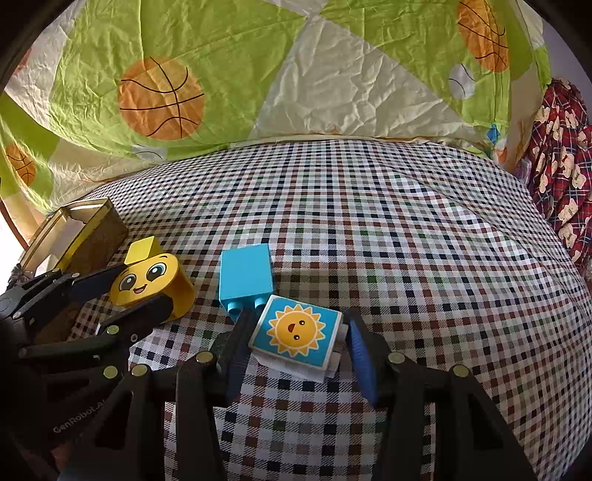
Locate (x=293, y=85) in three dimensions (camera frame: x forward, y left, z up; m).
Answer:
(0.254, 0.007, 0.236)

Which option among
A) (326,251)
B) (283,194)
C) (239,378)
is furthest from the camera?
(283,194)

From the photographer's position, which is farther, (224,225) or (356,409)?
(224,225)

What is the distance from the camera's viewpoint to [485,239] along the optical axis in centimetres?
17.2

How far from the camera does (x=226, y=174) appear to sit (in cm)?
27.9

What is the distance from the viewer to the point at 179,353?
12.5cm

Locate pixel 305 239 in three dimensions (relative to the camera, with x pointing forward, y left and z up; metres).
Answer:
(0.187, -0.005, 0.012)

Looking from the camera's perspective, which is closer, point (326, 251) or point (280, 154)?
point (326, 251)

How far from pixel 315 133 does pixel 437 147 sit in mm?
204

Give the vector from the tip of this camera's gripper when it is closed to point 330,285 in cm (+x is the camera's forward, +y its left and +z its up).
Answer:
(2.6, -2.1, 1.5)

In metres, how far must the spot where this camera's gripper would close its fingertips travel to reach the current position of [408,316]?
0.071

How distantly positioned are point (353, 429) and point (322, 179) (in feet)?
0.782

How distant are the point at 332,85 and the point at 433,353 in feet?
1.094

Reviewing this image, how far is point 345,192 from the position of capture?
23.1 cm

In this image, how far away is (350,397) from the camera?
0.340 feet

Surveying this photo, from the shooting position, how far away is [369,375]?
0.071 m

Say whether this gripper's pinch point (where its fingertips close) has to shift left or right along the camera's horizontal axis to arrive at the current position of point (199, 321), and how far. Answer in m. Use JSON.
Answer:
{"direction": "left", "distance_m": 0.070}

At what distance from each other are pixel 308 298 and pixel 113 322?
122 mm

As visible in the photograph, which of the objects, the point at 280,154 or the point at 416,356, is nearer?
the point at 416,356

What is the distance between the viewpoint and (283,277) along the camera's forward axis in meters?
0.163

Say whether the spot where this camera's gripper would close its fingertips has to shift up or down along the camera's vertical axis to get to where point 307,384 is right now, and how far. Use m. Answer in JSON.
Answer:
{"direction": "down", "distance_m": 0.035}

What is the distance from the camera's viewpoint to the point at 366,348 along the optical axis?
83 mm

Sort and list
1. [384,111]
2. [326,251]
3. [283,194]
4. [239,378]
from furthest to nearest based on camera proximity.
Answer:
[384,111] → [283,194] → [326,251] → [239,378]

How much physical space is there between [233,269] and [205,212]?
0.127 metres

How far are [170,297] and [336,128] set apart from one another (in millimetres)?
321

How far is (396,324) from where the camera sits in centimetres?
13.1

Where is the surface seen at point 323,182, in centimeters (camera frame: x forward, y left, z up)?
(24.6, -2.8, 8.1)
